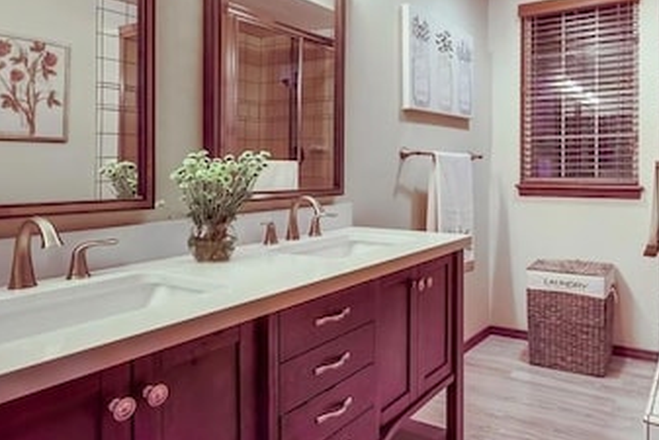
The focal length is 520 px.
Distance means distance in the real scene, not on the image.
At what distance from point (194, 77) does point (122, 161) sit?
13.3 inches

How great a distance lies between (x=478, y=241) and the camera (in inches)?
125

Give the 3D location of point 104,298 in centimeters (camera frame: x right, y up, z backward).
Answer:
(-47, -16, -128)

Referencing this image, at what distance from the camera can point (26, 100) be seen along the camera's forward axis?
1303 millimetres

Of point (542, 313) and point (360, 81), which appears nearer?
point (360, 81)

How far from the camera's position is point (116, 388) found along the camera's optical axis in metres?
0.91

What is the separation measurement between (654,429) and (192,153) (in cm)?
179

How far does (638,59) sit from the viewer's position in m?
2.66

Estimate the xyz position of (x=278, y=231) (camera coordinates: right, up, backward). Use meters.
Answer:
(-0.16, -0.03, -1.91)

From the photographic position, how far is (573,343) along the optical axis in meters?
2.69

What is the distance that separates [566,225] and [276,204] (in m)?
1.98

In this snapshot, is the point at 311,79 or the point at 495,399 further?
the point at 495,399

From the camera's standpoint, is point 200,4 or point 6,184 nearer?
point 6,184

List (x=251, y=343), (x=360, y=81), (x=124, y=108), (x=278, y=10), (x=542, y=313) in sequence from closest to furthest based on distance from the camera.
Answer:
1. (x=251, y=343)
2. (x=124, y=108)
3. (x=278, y=10)
4. (x=360, y=81)
5. (x=542, y=313)

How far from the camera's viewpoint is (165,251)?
158 cm

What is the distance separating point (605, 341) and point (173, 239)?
2.25m

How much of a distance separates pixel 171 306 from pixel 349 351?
475mm

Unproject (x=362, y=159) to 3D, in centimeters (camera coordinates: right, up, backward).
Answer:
(16, 27, -226)

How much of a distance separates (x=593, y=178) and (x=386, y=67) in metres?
1.51

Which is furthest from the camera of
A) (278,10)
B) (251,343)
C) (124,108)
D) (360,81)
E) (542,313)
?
(542,313)

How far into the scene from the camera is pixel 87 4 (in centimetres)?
137

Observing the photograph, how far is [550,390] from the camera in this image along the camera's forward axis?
253 centimetres

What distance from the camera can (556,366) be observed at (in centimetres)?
276
